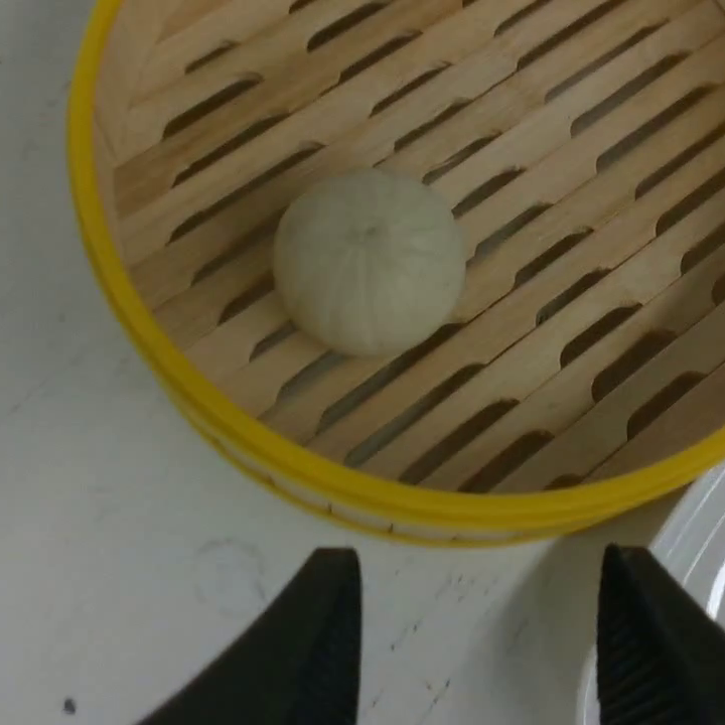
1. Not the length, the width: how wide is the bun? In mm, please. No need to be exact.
approx. 53 mm
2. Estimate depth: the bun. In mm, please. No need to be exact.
approx. 237 mm
